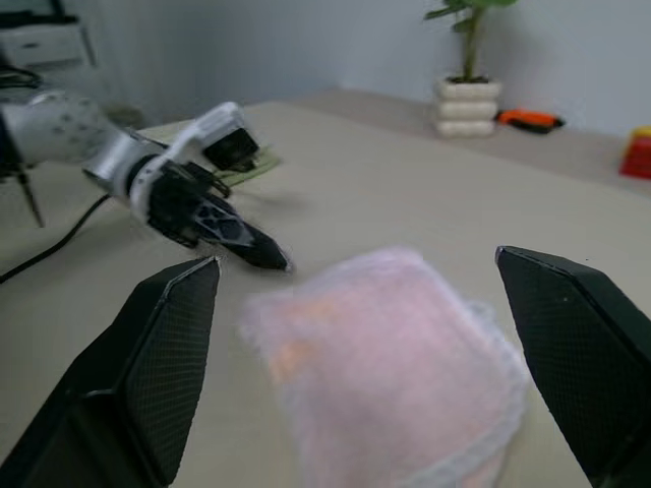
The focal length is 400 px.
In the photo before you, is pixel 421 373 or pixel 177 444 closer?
pixel 177 444

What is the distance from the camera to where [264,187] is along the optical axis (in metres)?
0.48

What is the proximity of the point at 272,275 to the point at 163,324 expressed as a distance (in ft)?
0.85

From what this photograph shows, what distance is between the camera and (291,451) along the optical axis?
0.20 meters

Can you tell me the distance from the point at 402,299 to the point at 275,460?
14.2 cm

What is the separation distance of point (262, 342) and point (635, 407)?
0.23 metres

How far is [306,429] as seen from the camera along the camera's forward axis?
214 millimetres

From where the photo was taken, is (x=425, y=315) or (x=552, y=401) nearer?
(x=552, y=401)

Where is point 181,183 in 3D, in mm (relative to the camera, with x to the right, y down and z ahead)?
(-108, -46, 313)

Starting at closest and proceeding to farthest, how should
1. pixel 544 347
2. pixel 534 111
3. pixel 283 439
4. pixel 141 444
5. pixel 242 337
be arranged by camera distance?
pixel 141 444
pixel 544 347
pixel 283 439
pixel 242 337
pixel 534 111

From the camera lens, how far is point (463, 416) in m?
0.21

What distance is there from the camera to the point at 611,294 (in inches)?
2.72

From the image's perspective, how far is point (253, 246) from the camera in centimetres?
31.6

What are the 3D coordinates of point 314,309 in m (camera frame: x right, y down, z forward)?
(-0.004, 0.048, 0.289)

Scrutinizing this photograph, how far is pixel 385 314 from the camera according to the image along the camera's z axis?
0.28m

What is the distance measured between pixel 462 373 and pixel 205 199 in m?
0.22

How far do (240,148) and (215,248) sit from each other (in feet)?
0.30

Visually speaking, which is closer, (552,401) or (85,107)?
(552,401)

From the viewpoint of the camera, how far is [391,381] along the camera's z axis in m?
0.23

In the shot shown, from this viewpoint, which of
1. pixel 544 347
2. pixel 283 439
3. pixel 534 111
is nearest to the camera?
pixel 544 347

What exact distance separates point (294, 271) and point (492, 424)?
181 mm

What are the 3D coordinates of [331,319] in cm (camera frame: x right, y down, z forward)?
(0.8, 5.4, 28.0)

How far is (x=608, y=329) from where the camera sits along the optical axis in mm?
63
